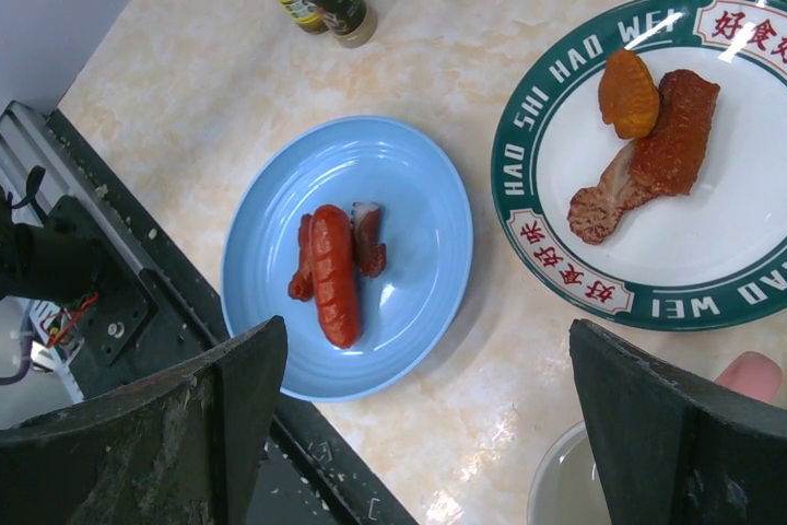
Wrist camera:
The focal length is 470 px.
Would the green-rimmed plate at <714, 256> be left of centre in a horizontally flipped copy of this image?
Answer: Yes.
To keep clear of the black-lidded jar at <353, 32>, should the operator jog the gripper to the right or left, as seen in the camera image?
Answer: Right.
